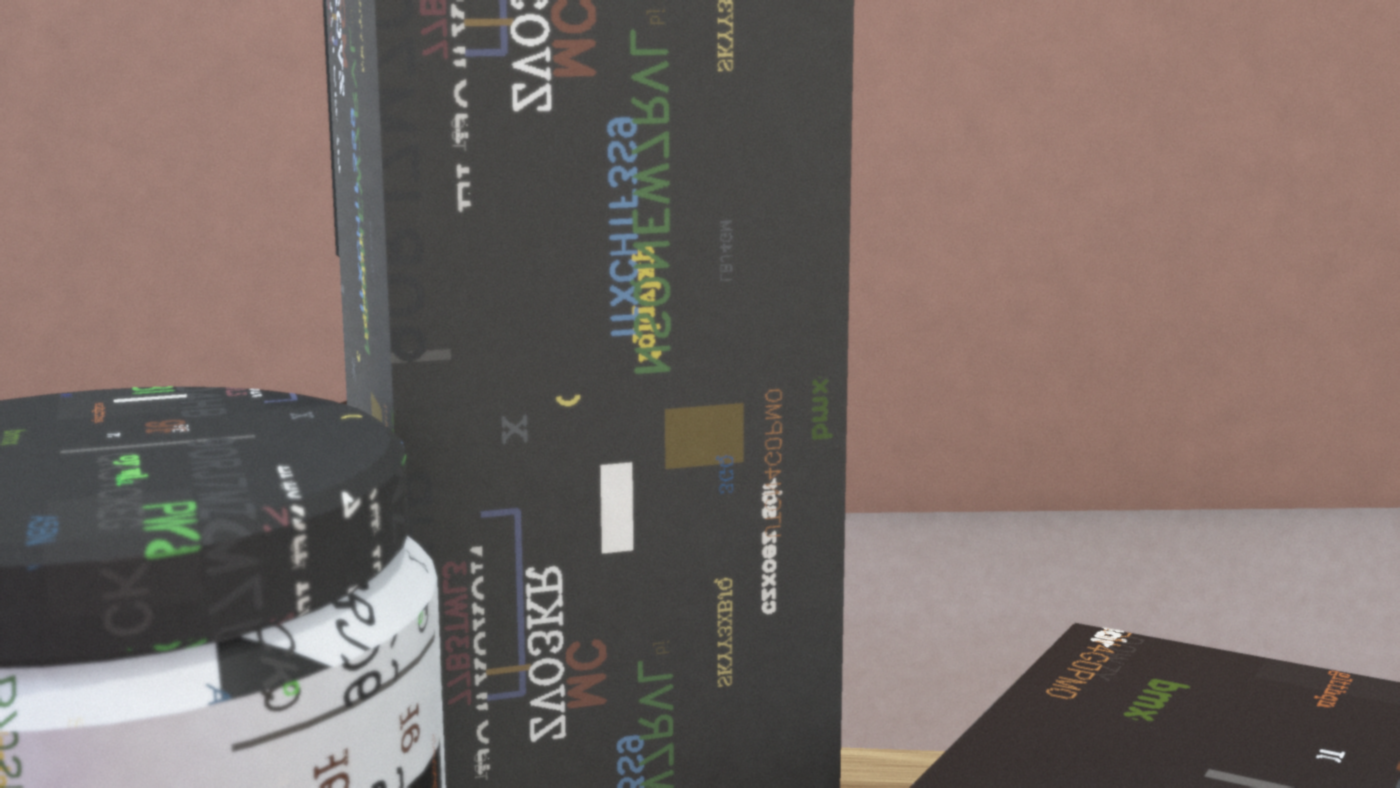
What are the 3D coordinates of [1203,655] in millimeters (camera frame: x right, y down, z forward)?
(92, 48, 315)

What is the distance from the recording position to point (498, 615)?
0.268m

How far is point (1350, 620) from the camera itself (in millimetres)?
2317

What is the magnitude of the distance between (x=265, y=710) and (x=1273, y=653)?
2.171 metres

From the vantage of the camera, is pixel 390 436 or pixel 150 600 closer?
pixel 150 600

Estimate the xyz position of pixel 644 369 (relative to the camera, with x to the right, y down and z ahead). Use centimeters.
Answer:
(-0.9, -0.4, 26.7)

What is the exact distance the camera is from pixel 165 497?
0.684ft

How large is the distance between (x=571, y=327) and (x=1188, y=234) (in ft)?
8.438

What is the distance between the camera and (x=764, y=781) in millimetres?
289

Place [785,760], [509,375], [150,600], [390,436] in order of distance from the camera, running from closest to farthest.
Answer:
[150,600], [390,436], [509,375], [785,760]

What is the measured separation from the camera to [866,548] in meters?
2.617

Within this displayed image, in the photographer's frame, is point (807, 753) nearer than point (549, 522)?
No

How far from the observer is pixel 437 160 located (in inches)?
9.83

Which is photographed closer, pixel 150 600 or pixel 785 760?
pixel 150 600

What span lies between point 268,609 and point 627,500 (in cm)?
7.8

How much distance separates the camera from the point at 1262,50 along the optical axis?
8.646ft

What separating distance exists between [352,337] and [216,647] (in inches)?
4.25

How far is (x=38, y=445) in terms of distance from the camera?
0.232 m

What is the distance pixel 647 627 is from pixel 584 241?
0.063m

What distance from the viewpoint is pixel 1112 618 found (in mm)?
2327

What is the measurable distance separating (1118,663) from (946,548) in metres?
2.332

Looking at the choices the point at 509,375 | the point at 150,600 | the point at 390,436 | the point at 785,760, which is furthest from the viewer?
the point at 785,760

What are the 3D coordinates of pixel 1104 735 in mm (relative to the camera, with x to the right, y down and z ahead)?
(66, 56, 282)
